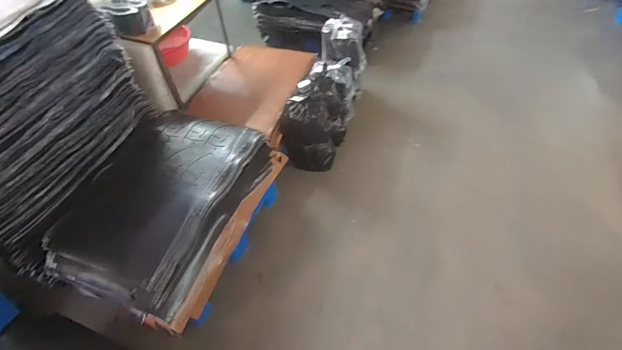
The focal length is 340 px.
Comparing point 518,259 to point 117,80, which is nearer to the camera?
point 117,80

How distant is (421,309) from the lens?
155.5cm

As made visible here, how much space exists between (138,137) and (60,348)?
103.0 centimetres

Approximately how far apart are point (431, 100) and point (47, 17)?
7.722ft

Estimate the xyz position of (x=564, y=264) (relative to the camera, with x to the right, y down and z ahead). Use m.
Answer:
(1.355, 0.480, 1.808)

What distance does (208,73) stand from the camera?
237.7 centimetres

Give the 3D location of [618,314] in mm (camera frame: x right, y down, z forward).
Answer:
(1421, 645, 1554)

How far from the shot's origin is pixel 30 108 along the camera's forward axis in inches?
53.24

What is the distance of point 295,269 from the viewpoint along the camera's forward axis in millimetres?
1725

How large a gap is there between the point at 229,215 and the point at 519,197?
5.955 feet

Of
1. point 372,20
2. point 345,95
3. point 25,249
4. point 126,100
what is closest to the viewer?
point 25,249

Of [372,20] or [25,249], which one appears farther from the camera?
[372,20]

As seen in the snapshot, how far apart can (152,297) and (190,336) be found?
331 millimetres

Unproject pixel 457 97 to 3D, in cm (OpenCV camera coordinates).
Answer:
(113.7, -60.2, 266.5)

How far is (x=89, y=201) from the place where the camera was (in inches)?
65.27

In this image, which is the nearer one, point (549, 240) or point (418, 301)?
point (418, 301)

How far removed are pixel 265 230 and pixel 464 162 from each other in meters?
1.52

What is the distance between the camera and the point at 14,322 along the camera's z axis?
1.43m

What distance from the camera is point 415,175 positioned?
228.8cm

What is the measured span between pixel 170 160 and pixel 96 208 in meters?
0.44

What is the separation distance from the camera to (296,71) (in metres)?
2.29

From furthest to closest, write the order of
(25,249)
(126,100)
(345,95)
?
(345,95)
(126,100)
(25,249)

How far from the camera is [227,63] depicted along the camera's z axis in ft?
7.88
